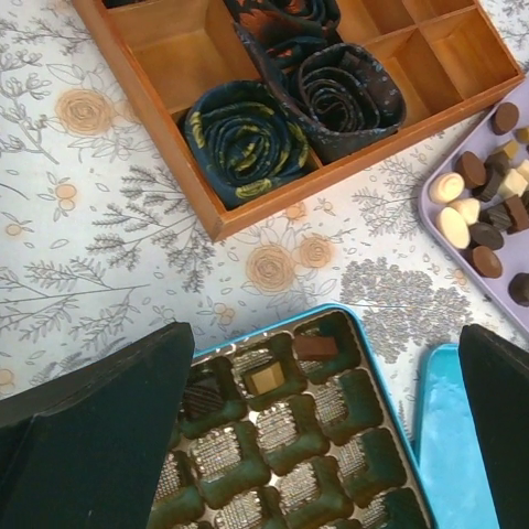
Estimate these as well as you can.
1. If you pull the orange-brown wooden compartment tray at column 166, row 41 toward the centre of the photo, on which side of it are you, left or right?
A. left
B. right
B. right
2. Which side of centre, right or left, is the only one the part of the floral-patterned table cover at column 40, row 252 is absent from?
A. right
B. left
A. right
